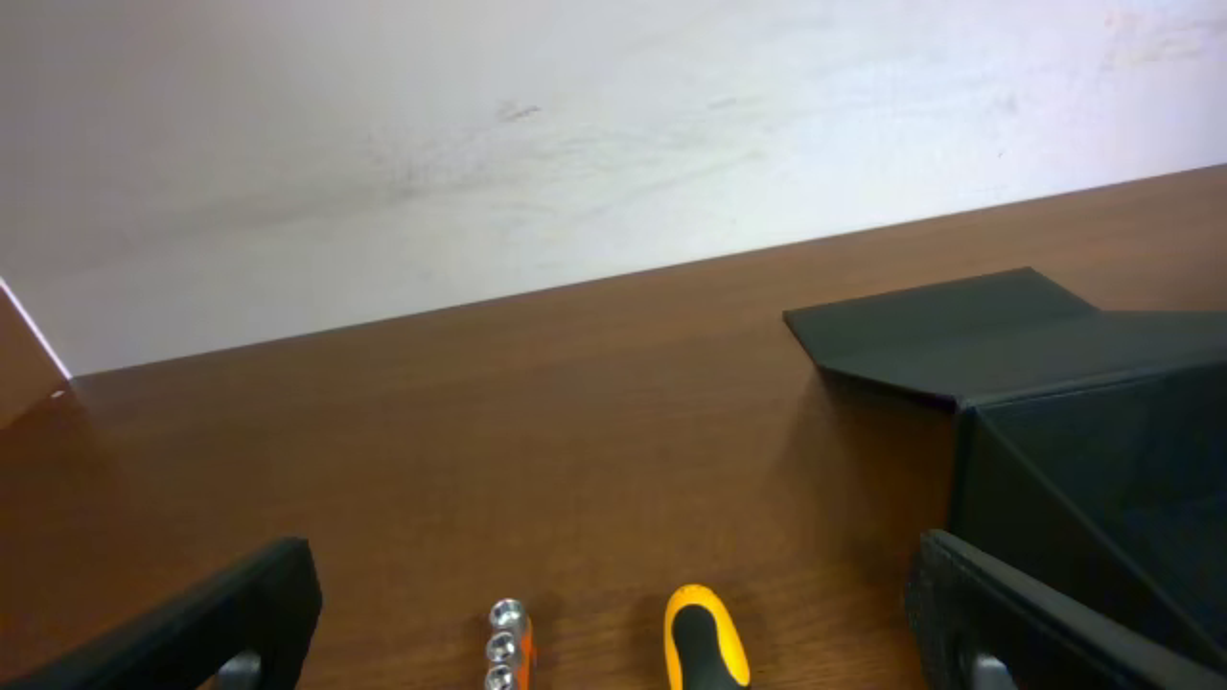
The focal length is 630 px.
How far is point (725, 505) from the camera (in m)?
0.337
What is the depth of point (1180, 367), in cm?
25.5
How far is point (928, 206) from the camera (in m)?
0.626
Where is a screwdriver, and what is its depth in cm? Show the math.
Location: (704, 654)
Opposite edges: (664, 637), (739, 637)
Size in the image = 739 - 664 = 75 px
Real size: about 2.9 cm
Distance = focal length * real size / size in the image = 630 * 2.9 / 75 = 24.4 cm
